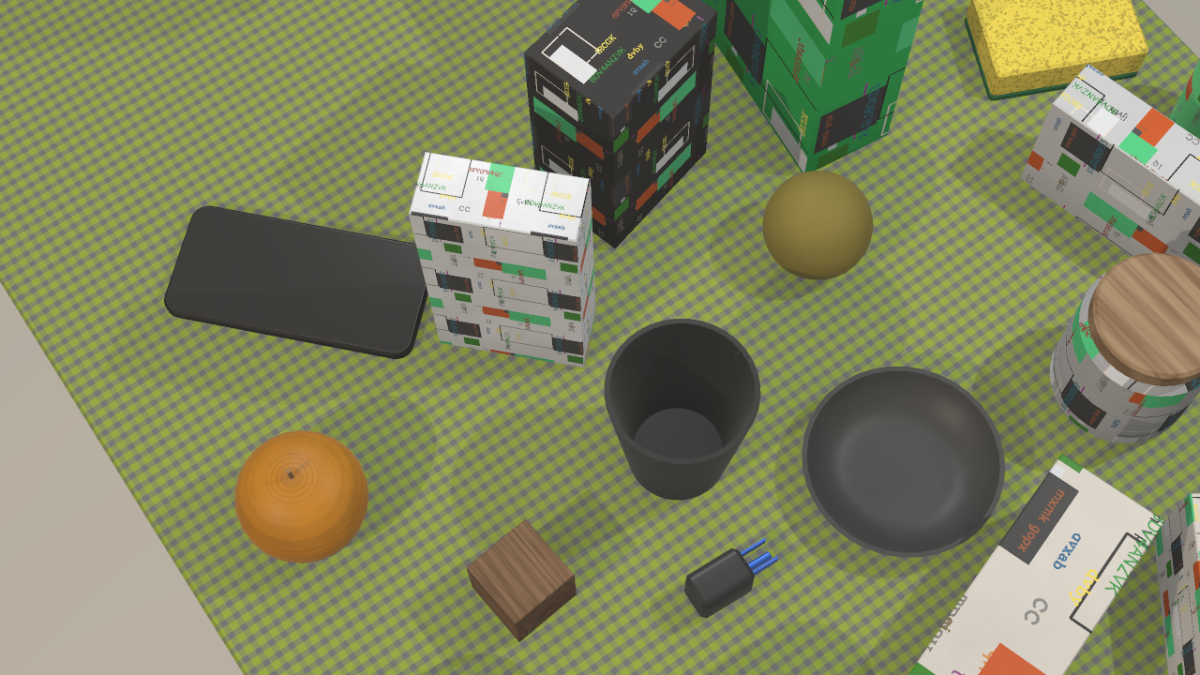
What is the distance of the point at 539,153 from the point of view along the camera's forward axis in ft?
3.54

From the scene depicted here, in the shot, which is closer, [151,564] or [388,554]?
[388,554]

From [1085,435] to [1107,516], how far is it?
12.3 cm

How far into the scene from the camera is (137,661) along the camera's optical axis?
1708mm

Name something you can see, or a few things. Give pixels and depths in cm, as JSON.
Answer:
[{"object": "cube", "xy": [522, 580], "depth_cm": 98.5}, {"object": "cup", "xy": [681, 404], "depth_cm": 106.2}]

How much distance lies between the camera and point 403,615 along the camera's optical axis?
102.2cm

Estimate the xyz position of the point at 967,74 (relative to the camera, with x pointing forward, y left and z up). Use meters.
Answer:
(1.160, -0.240, 0.172)

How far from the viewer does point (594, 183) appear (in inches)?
41.49

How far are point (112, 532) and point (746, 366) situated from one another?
3.219 ft

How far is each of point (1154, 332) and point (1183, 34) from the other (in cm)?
110.4

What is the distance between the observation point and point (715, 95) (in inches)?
45.53

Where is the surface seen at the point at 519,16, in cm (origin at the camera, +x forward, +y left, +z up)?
(118.2, 5.3, 21.4)

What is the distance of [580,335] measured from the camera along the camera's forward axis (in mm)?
1035

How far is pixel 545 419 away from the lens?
3.507 ft

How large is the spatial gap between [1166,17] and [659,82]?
117.8cm

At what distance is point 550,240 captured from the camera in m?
0.93

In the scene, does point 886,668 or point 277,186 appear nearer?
point 886,668

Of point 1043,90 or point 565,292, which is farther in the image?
point 1043,90
